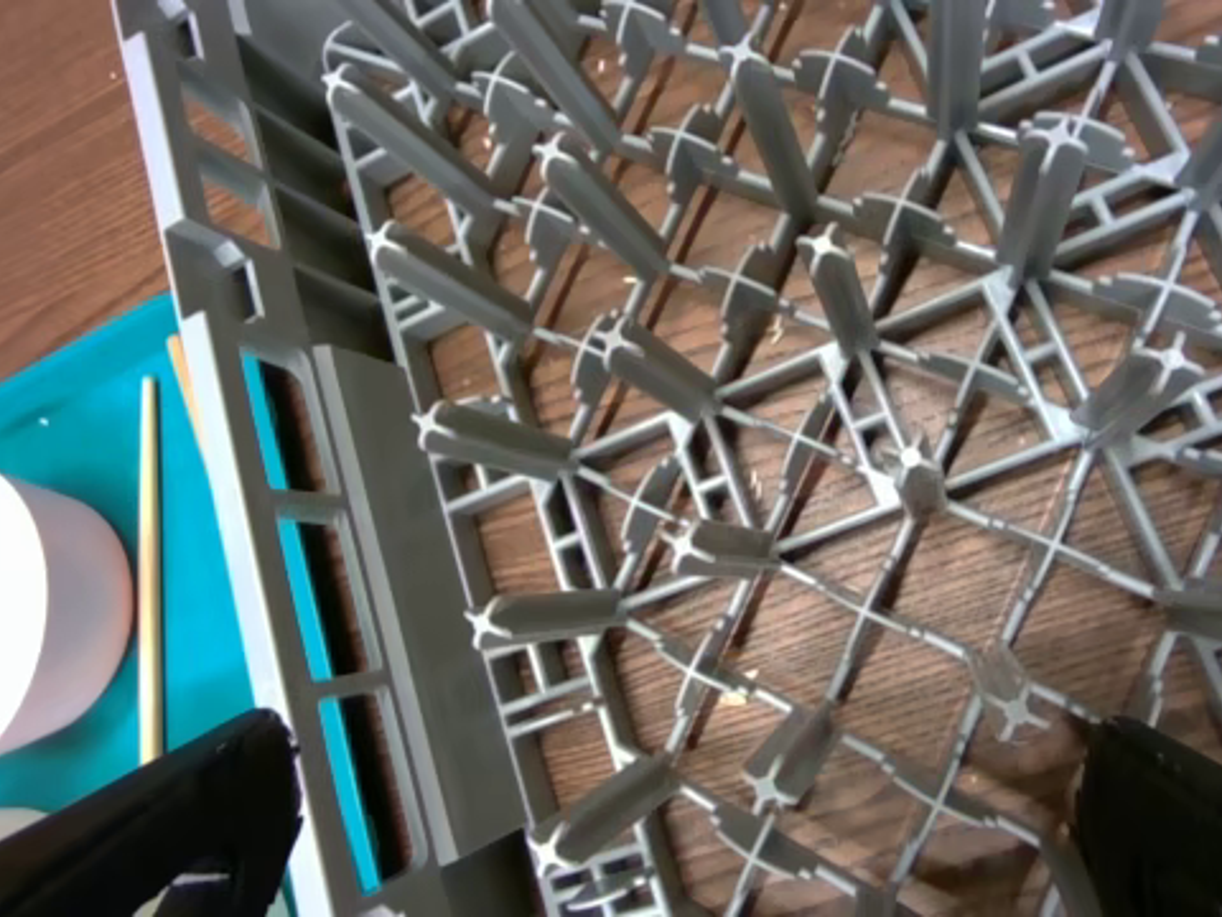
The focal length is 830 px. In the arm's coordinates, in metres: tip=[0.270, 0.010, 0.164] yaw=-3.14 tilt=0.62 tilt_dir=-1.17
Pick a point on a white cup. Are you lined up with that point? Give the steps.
White cup: pixel (6, 574)
Spot straight below the gripper: (833, 640)
Error right in the picture ≈ -0.295 m
Error up in the picture ≈ 0.016 m
Picture right, in the arm's axes = (cos(yaw), sin(yaw)) = (cos(-3.14), sin(-3.14)) = (-1.000, -0.002)
Picture up, in the arm's axes = (-sin(yaw), cos(yaw)) = (0.002, -1.000)
Move = error right * picture right + error up * picture up = -0.295 * (-1.000, -0.002) + 0.016 * (0.002, -1.000) = (0.295, -0.015) m
Goal = tip + move = (0.270, 0.010) + (0.295, -0.015) = (0.565, -0.005) m
Distance to move = sqrt(0.295^2 + (-0.015)^2) = 0.295 m
Lined up (within 0.02 m)? 0.295 >= 0.02, so no
